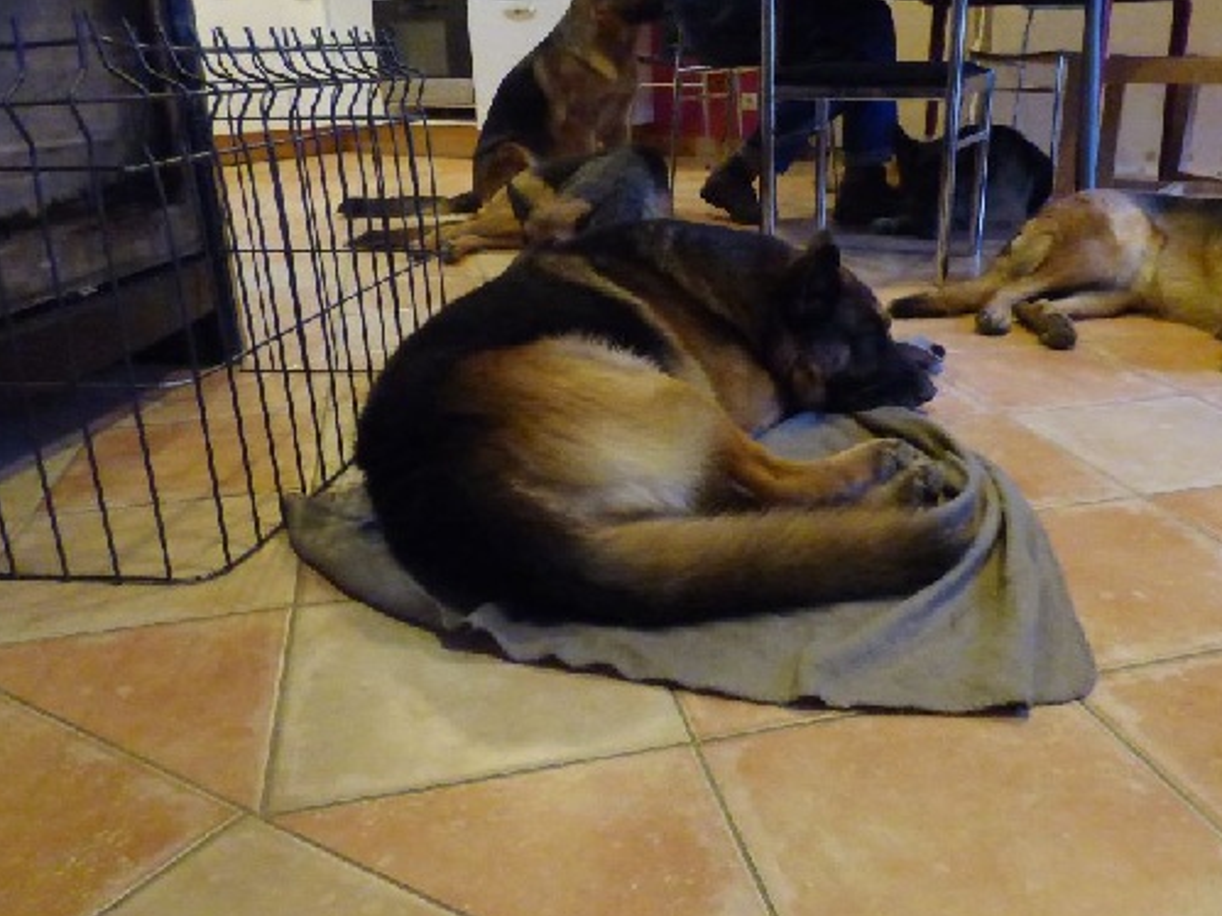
I want to know how far the german shepherd lying on floor at (652, 437) is from the camera. In m, please. Roughly is fine. -> Approx. 1.3 metres.
If you measured straight from the gray blanket at (792, 652) to the german shepherd lying on floor at (652, 437) with a ruler, what would you get (m)? Roughly is fine. -> Approx. 0.3 metres.
At what distance from the camera does the gray blanket appear (m)? Roughly is fine. -> Approx. 1.2 metres.
